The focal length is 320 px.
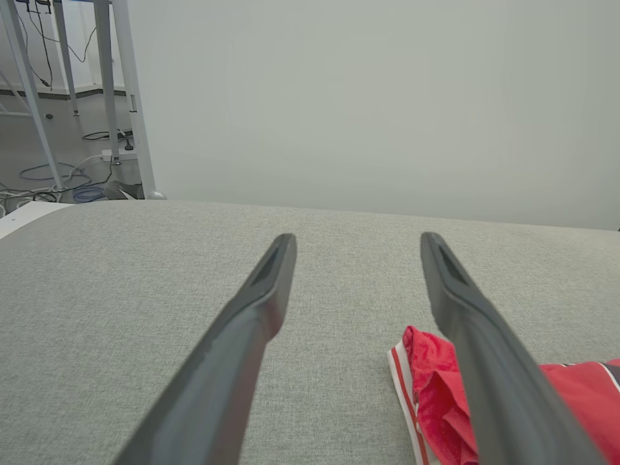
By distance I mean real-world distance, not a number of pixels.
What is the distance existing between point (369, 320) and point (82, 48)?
115.73 inches

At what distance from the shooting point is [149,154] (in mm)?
730

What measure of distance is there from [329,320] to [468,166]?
1.787ft

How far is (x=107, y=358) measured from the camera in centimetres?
24.9

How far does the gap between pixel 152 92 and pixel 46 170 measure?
116.7cm

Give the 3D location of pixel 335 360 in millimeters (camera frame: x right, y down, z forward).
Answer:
(21, 101, 252)

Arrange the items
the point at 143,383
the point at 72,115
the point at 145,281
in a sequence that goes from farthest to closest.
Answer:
the point at 72,115 → the point at 145,281 → the point at 143,383

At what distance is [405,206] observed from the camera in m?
0.723

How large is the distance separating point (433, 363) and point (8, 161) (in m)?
2.024

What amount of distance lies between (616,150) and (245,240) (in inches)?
31.41

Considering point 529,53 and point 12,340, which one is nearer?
point 12,340

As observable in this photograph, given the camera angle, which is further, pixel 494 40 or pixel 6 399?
pixel 494 40

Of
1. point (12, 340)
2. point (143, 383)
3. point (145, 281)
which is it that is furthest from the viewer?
point (145, 281)

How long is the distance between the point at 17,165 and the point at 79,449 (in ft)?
5.898

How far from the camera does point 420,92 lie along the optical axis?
0.590m

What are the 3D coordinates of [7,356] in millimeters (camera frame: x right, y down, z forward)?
(-223, 92, 248)

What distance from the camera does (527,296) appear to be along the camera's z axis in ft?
1.055

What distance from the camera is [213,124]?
0.674 m

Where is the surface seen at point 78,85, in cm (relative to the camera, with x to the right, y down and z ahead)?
(-171.0, -109.1, 242.7)

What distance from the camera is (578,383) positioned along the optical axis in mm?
200

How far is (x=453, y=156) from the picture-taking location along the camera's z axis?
64.9cm

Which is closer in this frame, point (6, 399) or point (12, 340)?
point (6, 399)

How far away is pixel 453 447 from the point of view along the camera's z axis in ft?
0.554
